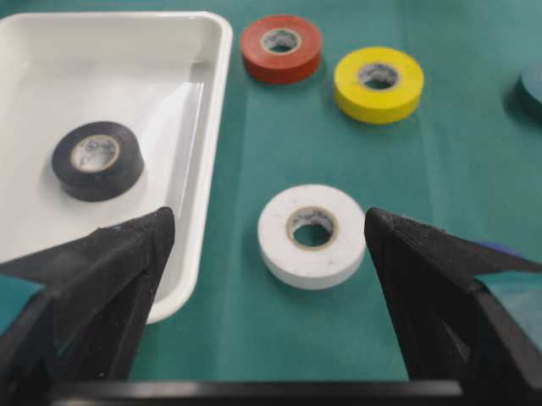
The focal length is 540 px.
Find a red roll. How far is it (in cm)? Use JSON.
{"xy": [281, 46], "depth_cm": 50.9}
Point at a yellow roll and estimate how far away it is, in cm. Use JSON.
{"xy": [378, 80], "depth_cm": 47.8}
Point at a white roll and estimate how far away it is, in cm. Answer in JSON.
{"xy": [306, 266], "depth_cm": 35.7}
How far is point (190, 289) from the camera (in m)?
0.33
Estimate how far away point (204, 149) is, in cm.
39.4
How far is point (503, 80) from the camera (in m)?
0.47
